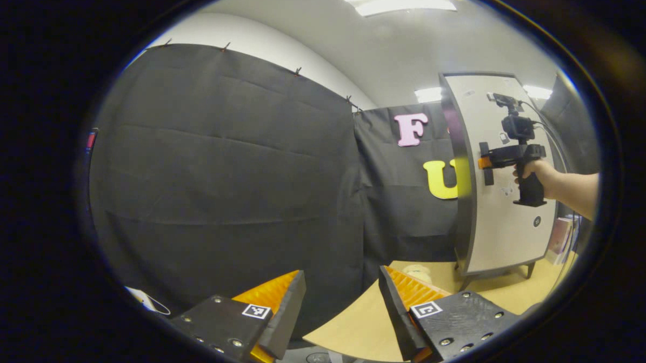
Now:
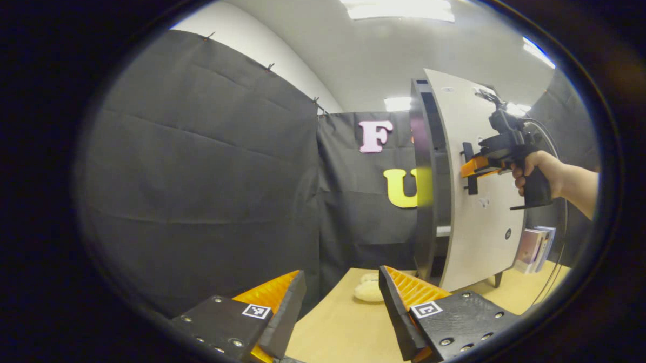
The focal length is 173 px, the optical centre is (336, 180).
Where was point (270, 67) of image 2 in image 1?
[298, 71]
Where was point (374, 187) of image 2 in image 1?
[414, 180]
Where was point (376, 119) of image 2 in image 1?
[410, 113]
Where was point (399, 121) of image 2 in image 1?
[433, 113]
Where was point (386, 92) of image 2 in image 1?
[416, 85]
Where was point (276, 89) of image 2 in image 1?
[308, 92]
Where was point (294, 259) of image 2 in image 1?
[339, 253]
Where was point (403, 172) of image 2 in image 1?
[442, 163]
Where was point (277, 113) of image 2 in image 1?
[313, 115]
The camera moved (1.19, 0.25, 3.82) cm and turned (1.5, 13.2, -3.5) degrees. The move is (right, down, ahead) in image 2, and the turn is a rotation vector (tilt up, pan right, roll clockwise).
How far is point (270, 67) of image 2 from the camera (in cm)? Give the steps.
In image 1: (298, 71)
Lens distortion: too large to triangulate
Depth by eye: about 92.4 cm
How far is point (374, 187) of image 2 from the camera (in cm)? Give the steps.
In image 1: (414, 180)
Lens distortion: small
With the camera's turn undone = (414, 180) rotated by (-1.5, -13.2, 3.5) degrees = (370, 188)
Shift in x = 370 - 374 = -4 px, too small to triangulate
Depth by eye: about 133.6 cm
